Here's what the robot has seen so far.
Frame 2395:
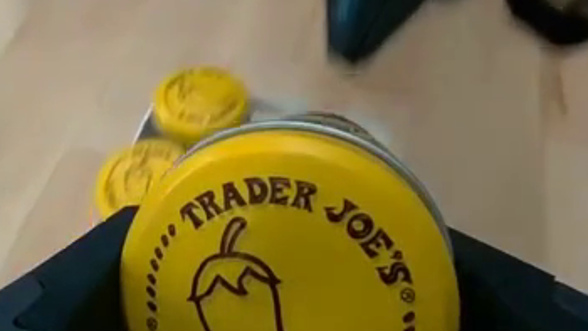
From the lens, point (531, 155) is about 420 mm away.
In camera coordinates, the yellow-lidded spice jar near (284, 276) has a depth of 75 mm.
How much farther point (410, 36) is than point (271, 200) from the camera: 399 mm.
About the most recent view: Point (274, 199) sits 74 mm from the camera.
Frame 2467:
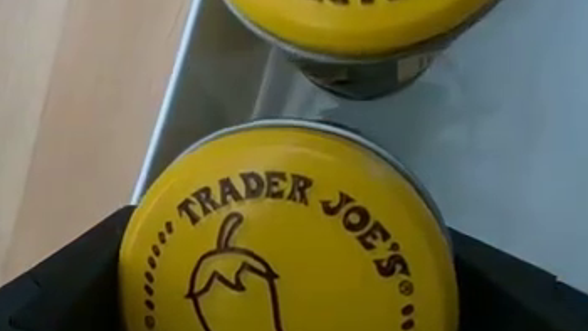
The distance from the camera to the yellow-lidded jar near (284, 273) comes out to 73 mm.
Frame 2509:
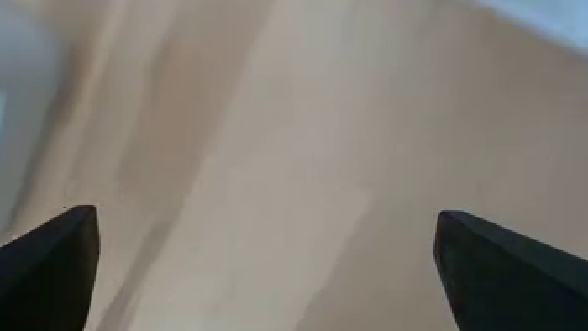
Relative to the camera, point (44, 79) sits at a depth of 310 mm.
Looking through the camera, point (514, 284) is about 89 mm away.
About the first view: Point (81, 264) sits 75 mm from the camera.
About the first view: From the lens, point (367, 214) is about 75 mm away.
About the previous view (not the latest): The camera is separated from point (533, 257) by 181 mm.
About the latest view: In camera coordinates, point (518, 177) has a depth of 286 mm.
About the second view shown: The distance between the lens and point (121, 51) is 189 mm.
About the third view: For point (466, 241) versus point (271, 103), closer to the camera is point (466, 241).
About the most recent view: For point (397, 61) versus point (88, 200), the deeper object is point (88, 200).
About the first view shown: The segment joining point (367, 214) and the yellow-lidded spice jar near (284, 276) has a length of 14 mm.
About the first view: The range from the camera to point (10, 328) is 57 mm.
